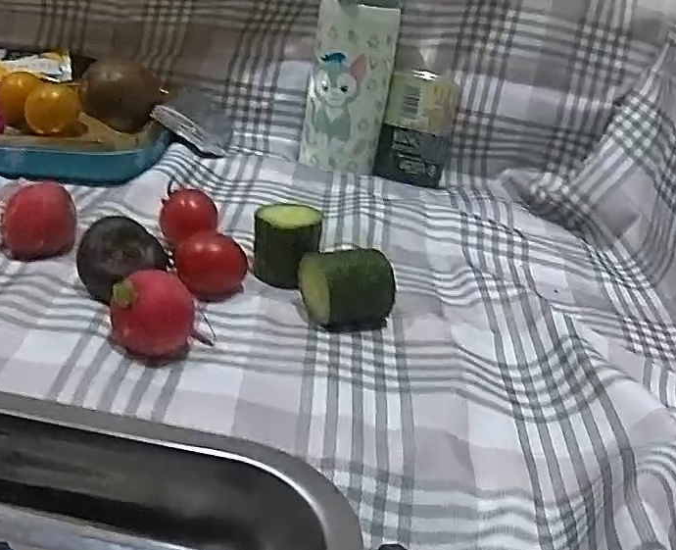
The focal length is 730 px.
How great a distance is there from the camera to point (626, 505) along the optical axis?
202 millimetres

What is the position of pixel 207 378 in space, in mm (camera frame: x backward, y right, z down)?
(-301, -54, 43)

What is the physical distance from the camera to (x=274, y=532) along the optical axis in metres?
0.234

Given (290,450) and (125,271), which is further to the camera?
(125,271)

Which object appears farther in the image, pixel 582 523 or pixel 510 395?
pixel 510 395

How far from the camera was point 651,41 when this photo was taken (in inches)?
22.17

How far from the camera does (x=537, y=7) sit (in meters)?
0.574

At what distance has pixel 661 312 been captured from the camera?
0.458 m

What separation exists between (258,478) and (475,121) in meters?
0.458

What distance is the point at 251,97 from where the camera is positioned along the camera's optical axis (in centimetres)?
65.5

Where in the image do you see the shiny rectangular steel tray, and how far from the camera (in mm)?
(283, 509), 235 mm

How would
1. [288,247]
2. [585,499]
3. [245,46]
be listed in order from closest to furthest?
[585,499], [288,247], [245,46]

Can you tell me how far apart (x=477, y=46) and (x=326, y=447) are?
0.441 m

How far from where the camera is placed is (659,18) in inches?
22.02

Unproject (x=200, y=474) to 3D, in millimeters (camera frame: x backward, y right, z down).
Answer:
(-238, -46, 67)

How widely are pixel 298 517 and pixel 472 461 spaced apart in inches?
3.51

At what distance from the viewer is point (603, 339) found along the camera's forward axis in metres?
0.372

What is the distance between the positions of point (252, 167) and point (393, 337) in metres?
0.243
